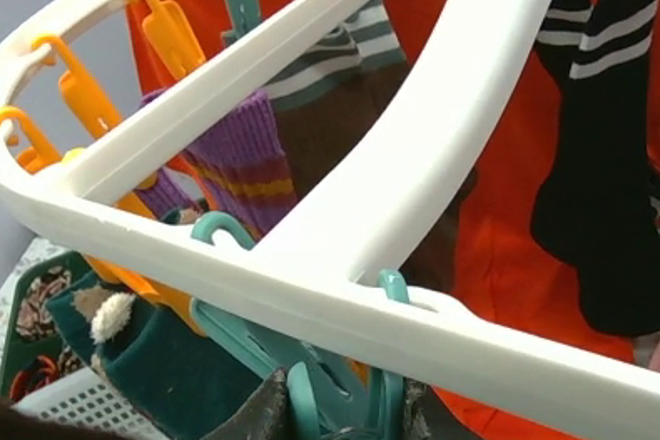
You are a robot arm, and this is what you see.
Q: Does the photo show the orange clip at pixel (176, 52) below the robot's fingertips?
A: no
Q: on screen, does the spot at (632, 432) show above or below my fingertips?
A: below
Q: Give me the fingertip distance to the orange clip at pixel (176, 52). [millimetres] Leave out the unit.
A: 211
